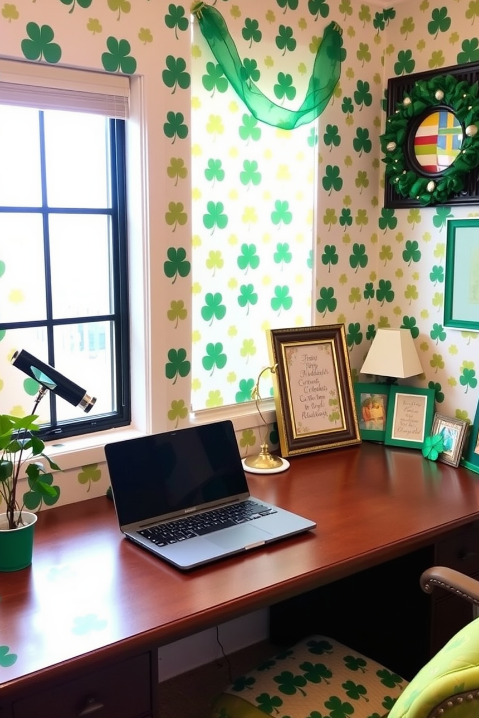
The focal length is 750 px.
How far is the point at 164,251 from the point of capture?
2.18 metres

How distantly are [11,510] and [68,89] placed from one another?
1.09 m

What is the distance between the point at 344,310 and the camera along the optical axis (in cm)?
273

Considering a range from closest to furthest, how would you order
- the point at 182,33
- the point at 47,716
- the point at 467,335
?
the point at 47,716 < the point at 182,33 < the point at 467,335

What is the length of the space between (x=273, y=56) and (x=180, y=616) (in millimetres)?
1732

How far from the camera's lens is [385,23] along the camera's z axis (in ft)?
8.73

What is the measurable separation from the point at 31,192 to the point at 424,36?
4.81ft

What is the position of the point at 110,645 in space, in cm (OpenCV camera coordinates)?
(-24, 53, 138)

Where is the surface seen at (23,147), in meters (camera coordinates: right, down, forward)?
(-0.58, -0.57, 1.98)

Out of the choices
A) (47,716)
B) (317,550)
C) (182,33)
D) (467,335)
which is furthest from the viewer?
(467,335)

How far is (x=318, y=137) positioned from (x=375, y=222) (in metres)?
0.42

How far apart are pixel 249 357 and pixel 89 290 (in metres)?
0.61

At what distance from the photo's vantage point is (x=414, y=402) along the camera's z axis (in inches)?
103

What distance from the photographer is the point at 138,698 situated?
1.50 metres

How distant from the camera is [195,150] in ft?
7.43

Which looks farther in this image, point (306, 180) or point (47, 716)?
point (306, 180)

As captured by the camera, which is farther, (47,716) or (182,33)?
(182,33)

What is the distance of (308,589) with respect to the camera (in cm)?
168

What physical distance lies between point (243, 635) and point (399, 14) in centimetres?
225

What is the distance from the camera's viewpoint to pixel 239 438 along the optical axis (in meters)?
2.47

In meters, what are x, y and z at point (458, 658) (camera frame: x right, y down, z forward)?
(0.34, 0.46, 1.17)

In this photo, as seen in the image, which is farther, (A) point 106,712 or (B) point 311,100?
(B) point 311,100

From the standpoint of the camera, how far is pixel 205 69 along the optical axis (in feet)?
7.29
